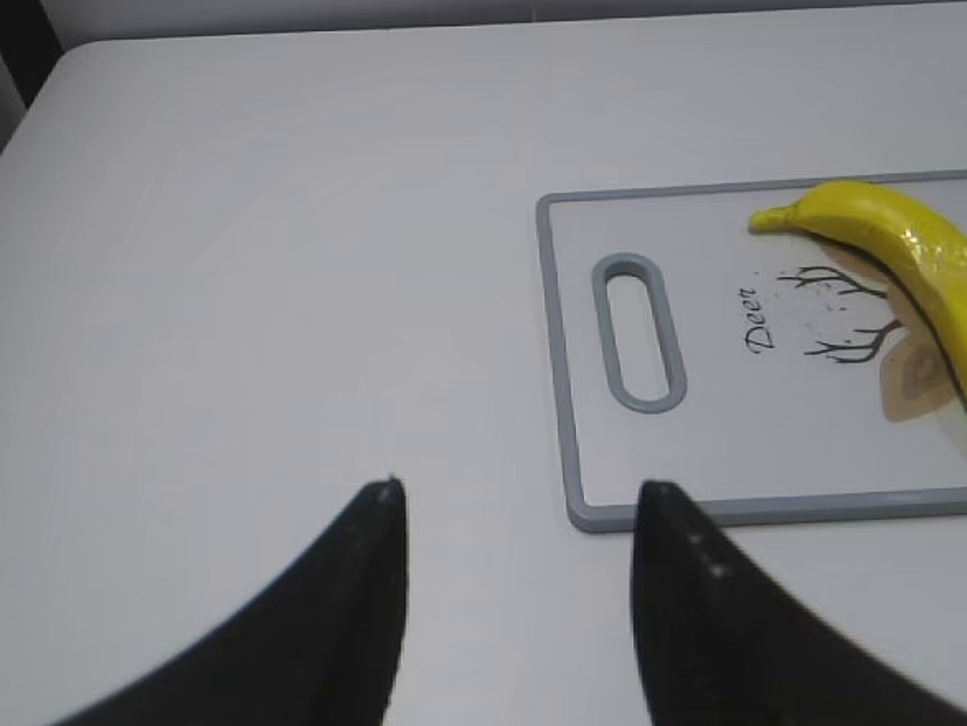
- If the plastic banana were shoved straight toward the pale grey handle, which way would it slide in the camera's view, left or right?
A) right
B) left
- B)
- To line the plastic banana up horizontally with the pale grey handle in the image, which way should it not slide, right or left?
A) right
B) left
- A)
